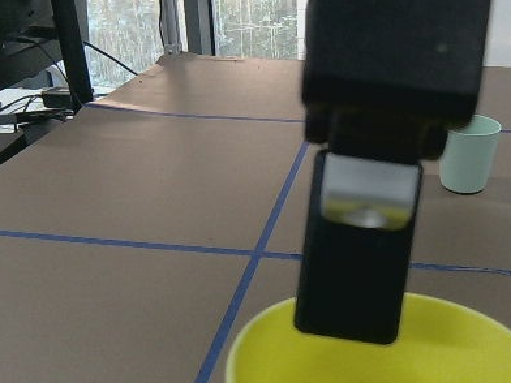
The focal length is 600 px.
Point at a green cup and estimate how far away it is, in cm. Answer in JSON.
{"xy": [466, 167], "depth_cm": 75.4}
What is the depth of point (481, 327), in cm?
16.5
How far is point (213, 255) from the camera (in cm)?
63.6
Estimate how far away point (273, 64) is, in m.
1.321
